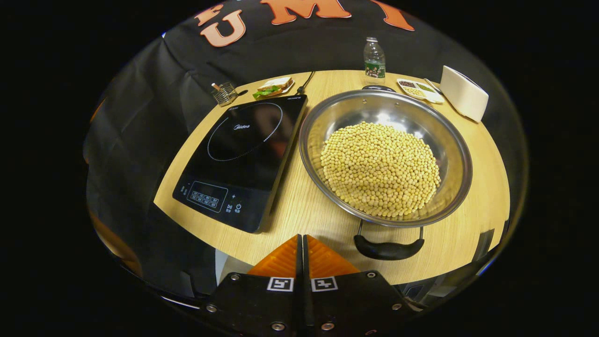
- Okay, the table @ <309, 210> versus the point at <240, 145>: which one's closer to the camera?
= table @ <309, 210>
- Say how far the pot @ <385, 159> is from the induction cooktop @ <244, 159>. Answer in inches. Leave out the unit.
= 8.9
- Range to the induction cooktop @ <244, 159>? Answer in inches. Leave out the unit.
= 9.1
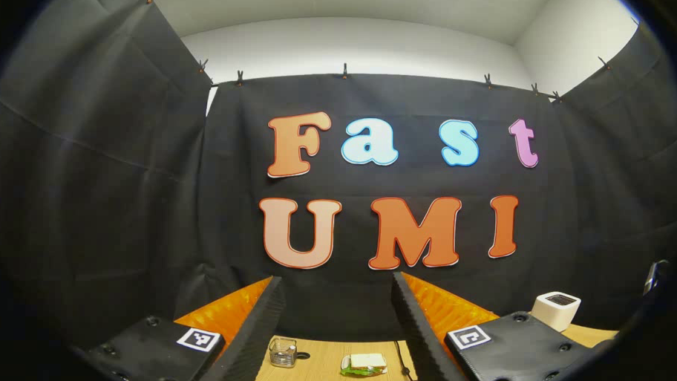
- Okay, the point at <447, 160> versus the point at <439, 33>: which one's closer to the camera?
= point at <447, 160>
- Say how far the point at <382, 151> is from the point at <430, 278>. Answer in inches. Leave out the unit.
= 22.1
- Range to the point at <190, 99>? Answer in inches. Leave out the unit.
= 30.9
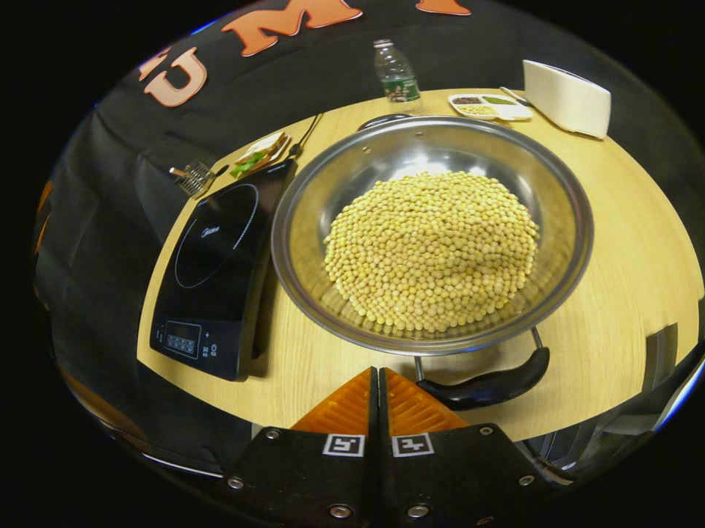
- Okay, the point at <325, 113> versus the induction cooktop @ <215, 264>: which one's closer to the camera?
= induction cooktop @ <215, 264>
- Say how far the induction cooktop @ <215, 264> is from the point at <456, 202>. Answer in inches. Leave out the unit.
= 10.9
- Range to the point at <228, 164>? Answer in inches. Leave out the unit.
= 21.7
